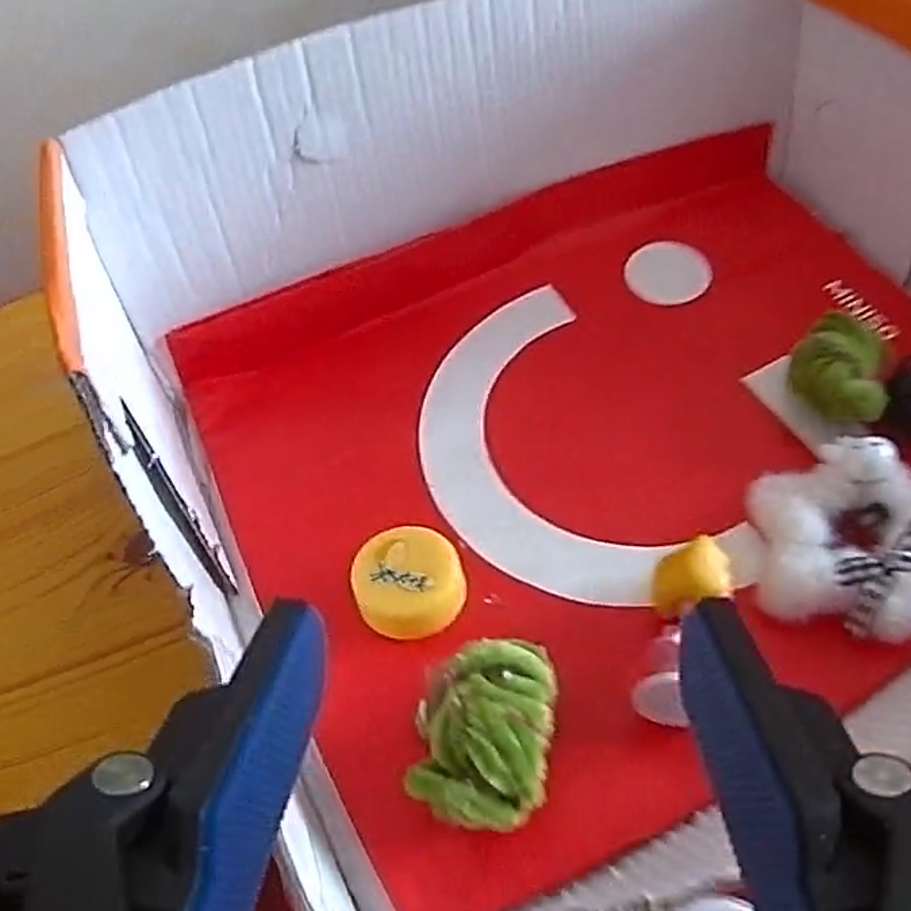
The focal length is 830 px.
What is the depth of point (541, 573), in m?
0.227
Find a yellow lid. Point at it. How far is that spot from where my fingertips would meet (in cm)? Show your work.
Where the fingertips would meet: pixel (498, 623), depth ≈ 13.1 cm
Yellow lid: pixel (411, 580), depth ≈ 21.3 cm
Ahead = object depth − fingertip depth = 21.3 − 13.1 = 8.2 cm
Right of the fingertips ≈ -2.3 cm
Down from the fingertips ≈ 1.1 cm
Straight-line distance = √(ahead² + right² + down²) = √(8.2² + (-2.3)² + 1.1²) = 8.6 cm
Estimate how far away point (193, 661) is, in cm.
22.0
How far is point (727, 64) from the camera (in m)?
0.295
